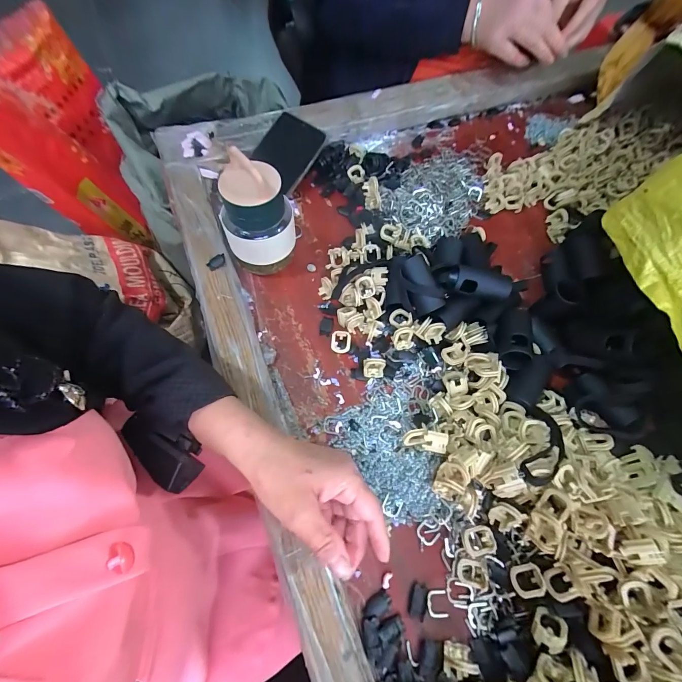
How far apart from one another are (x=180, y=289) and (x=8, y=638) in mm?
868

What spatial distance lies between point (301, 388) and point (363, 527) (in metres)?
0.150

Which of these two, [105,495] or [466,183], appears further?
[466,183]

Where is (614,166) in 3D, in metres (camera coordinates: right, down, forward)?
(0.366, -0.233, 0.432)

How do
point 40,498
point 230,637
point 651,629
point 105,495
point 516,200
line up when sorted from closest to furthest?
point 40,498 → point 105,495 → point 651,629 → point 230,637 → point 516,200

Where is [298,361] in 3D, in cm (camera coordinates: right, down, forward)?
(-4.8, 2.3, 36.1)

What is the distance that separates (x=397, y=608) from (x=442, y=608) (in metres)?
0.038

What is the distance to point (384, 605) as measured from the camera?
27.3 centimetres

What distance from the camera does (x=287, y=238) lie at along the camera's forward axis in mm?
356

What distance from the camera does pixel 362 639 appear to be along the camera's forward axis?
10.22 inches

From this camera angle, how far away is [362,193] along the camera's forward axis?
17.73 inches

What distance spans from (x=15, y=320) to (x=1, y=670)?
164 mm

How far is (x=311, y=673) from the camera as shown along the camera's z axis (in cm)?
24.3

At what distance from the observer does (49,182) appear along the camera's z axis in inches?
27.47

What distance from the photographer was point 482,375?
12.98 inches

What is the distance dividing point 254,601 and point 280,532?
14.3 centimetres

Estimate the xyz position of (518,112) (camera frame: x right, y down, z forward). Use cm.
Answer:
(29.8, -38.3, 54.1)

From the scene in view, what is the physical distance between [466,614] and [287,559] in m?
0.158

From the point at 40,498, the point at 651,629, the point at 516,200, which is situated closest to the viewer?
the point at 40,498

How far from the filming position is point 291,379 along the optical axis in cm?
35.2

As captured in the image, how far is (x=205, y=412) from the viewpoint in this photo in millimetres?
237

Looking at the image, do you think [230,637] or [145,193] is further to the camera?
[145,193]

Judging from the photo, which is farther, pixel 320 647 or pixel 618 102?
pixel 618 102
